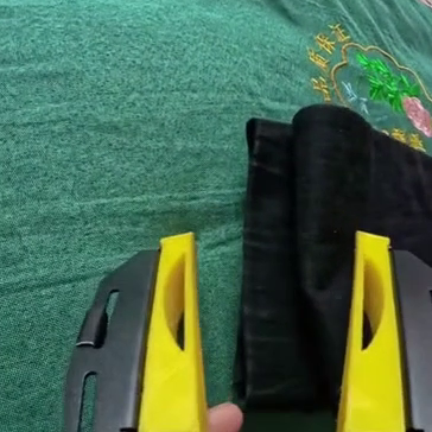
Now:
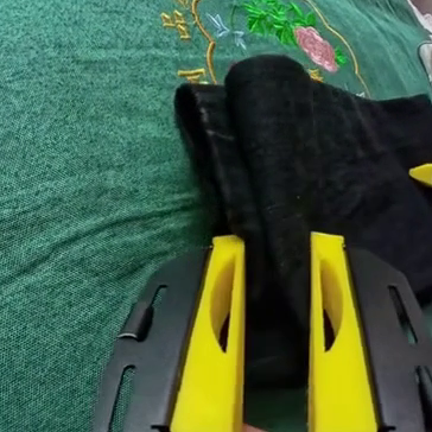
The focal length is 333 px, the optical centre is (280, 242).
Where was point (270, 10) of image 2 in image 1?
[385, 80]
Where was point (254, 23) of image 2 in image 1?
[374, 91]
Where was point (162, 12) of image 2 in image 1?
[312, 77]
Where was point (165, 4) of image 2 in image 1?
[314, 71]
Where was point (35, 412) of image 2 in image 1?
[208, 339]
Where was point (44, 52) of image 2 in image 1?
[238, 96]
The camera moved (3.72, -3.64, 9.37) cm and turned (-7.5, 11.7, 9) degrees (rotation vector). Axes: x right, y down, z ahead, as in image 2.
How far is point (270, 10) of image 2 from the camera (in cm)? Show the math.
Same point in image 1: (385, 80)
Lens distortion: too large to triangulate
Estimated depth ≈ 36.8 cm
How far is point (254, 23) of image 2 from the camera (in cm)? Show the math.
Same point in image 1: (374, 91)
Lens distortion: too large to triangulate
Estimated depth ≈ 34.0 cm
